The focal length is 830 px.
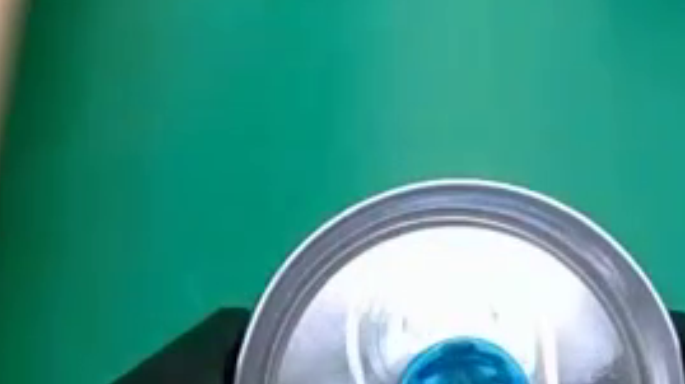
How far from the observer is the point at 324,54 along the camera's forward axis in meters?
0.367

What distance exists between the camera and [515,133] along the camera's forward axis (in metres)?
0.352

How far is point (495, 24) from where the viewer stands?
373mm

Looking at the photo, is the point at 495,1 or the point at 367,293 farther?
the point at 495,1

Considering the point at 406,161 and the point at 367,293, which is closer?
the point at 367,293

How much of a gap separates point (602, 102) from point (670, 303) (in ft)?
0.302

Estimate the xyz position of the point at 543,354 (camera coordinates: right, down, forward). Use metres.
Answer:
(0.024, 0.019, 0.097)

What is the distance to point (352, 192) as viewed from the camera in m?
0.342

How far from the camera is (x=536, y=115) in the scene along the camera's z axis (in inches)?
13.97

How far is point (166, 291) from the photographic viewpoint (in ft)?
1.073

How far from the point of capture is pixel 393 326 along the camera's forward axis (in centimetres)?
9.9

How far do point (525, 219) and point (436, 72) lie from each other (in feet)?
0.882

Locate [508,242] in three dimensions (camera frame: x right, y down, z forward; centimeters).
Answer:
(2.0, 0.6, 10.1)

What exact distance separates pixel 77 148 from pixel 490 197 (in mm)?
281

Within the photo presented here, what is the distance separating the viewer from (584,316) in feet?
0.320

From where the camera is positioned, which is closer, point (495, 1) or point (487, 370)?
point (487, 370)

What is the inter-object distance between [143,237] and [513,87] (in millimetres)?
169

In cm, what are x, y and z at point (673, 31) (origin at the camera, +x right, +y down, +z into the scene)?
(15.1, -7.3, 37.1)

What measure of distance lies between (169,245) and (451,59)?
0.146 meters

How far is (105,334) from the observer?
12.59 inches

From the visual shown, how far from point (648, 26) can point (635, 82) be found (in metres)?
0.031
